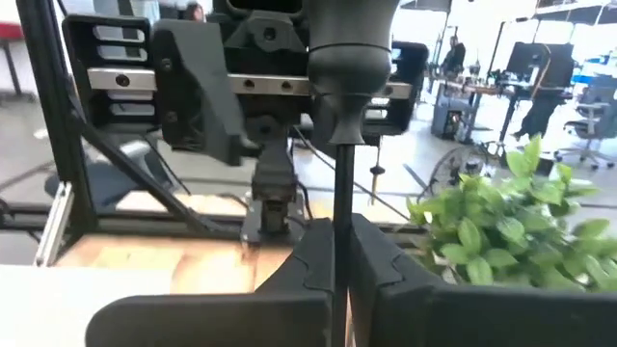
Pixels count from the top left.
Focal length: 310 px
The depth of the spot at x=566, y=74 is 3610 millimeters.
Looking at the slim black candle stick holder at x=348, y=58 and the spot at x=604, y=278, what sits nearer the lens is the slim black candle stick holder at x=348, y=58.
In this image, the depth of the spot at x=208, y=207 is roughly 716 millimeters.
A straight line from the slim black candle stick holder at x=348, y=58 to the spot at x=358, y=80 would be 7 millimeters long.
